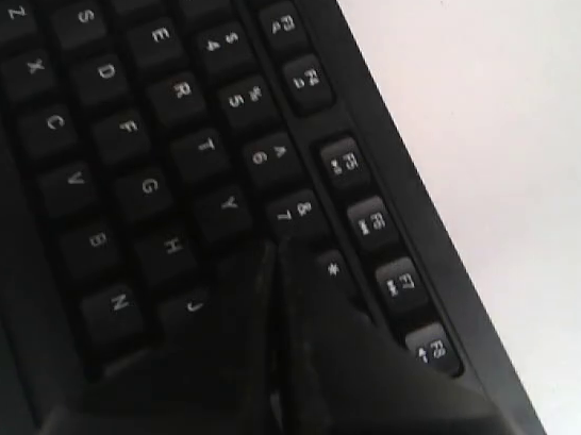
In the image from the wrist camera, what shift lines the gripper up on the keyboard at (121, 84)? 45 mm to the left and 39 mm up
Tell me whether the jaws would still fall short of the keyboard once pushed 130 mm along their axis. Nope
